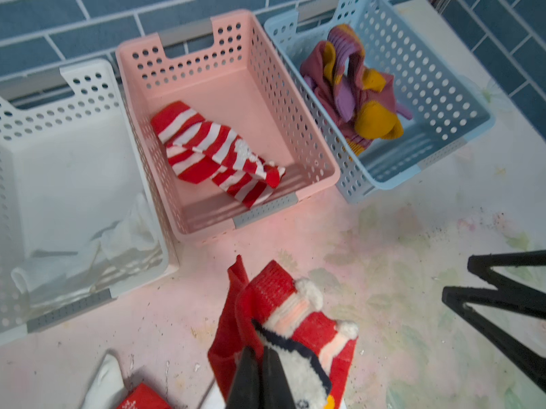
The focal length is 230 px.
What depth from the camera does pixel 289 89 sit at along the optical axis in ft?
1.084

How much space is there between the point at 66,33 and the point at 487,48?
0.793 meters

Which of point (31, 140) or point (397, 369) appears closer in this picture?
point (397, 369)

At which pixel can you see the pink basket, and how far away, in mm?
[189, 67], 385 mm

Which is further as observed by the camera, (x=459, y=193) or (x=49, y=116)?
(x=459, y=193)

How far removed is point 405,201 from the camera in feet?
1.265

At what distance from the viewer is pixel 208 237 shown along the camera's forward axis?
0.825 ft

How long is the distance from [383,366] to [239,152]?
323 millimetres

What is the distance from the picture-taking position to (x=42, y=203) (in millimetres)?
309

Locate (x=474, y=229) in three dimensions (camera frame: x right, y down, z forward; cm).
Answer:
(31.3, 3.8, 38.6)

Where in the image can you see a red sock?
[274,294]

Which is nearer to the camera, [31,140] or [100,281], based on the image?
[100,281]

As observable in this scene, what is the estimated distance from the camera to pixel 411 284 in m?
0.342

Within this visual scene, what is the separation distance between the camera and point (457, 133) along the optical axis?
1.248ft

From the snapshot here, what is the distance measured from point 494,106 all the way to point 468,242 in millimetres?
272

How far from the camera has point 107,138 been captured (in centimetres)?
35.4

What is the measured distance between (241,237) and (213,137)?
0.141 meters

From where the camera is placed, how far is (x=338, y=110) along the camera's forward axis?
34.4cm

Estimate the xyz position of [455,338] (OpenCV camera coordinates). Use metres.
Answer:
(0.249, 0.173, 0.325)
